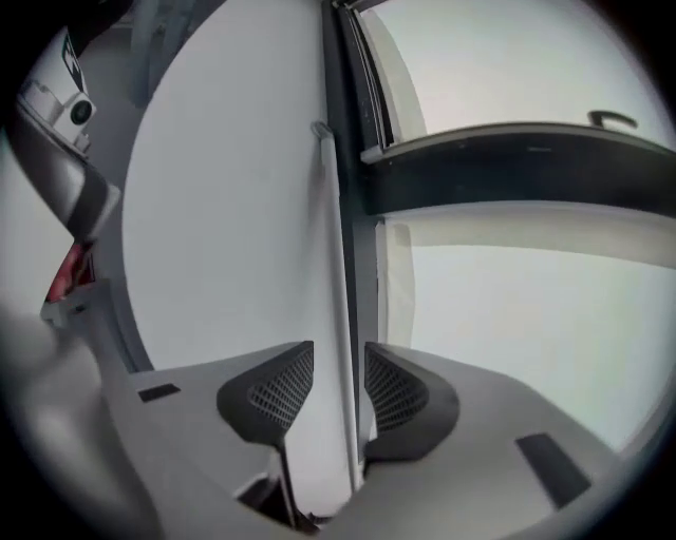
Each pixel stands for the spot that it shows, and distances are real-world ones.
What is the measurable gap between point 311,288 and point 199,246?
14.4cm

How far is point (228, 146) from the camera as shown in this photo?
0.122 m

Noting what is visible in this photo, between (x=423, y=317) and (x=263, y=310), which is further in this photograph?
(x=423, y=317)

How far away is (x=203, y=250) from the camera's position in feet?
0.394

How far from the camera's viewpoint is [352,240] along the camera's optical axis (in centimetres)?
23.1

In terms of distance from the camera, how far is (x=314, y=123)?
0.663ft

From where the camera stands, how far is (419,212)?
22.4cm

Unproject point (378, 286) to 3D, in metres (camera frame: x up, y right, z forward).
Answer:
(-0.034, 0.076, 0.294)

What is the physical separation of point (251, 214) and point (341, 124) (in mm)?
210

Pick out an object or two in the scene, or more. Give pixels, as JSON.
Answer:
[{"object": "handle", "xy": [340, 316]}]

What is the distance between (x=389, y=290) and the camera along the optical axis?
1.038 feet

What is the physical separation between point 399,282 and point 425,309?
71 mm

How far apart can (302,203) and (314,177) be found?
0.157ft

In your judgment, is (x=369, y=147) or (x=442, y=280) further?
(x=442, y=280)

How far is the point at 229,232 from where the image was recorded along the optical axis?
138 millimetres

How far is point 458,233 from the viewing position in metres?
0.214

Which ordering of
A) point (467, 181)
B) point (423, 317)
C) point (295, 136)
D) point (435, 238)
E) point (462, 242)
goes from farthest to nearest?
point (423, 317) > point (435, 238) > point (462, 242) > point (295, 136) > point (467, 181)

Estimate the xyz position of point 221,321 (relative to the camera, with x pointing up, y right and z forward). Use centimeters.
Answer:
(-5.5, -12.1, 14.0)
